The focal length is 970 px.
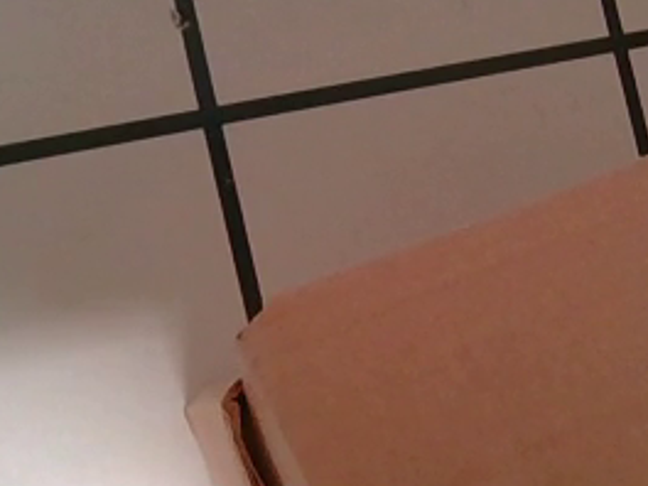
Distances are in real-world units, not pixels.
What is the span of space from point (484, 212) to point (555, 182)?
19mm

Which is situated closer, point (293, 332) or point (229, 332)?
point (293, 332)

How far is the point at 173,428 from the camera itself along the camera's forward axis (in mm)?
191

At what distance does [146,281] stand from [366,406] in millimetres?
110

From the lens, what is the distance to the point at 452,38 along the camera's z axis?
0.217m

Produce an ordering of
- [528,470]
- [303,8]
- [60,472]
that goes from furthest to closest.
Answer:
[303,8], [60,472], [528,470]

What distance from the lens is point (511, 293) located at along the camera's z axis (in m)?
0.099

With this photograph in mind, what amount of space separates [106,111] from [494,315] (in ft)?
0.387

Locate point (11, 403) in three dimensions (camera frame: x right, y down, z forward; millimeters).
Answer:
(-59, 30, 183)

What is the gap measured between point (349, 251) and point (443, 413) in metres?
0.117

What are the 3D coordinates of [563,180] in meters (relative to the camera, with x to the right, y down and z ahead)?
(0.054, -0.014, 0.221)

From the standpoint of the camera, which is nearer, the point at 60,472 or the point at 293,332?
the point at 293,332

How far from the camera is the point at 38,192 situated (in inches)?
7.39

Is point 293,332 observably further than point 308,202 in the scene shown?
No

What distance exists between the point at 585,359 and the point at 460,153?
0.414 ft

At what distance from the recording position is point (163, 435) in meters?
0.191

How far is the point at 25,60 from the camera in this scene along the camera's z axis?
0.189m

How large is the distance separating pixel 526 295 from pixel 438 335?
0.010m

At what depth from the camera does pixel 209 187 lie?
0.198 m

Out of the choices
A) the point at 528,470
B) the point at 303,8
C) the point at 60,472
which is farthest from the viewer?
the point at 303,8

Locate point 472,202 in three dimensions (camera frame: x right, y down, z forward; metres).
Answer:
(0.033, -0.009, 0.214)

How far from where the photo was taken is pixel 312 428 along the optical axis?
8.9 cm

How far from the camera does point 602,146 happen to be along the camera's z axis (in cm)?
22.5
